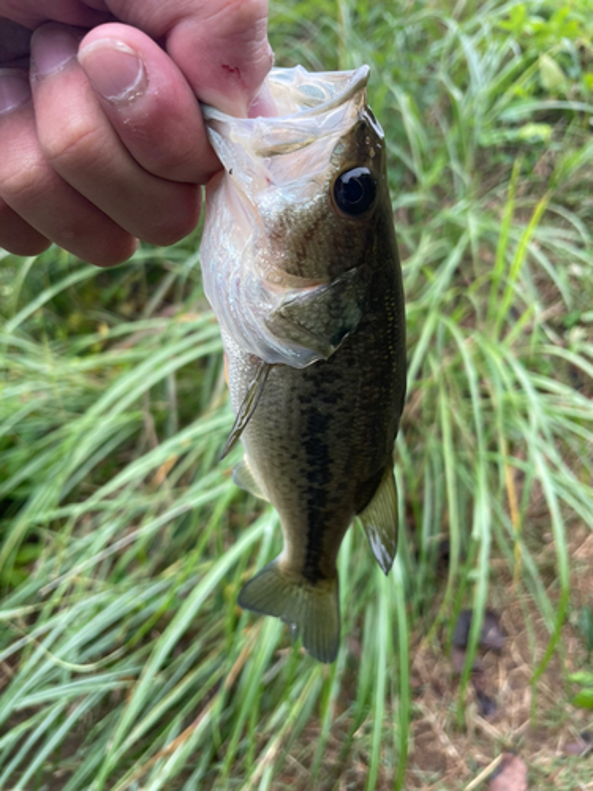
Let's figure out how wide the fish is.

Around 41mm across.

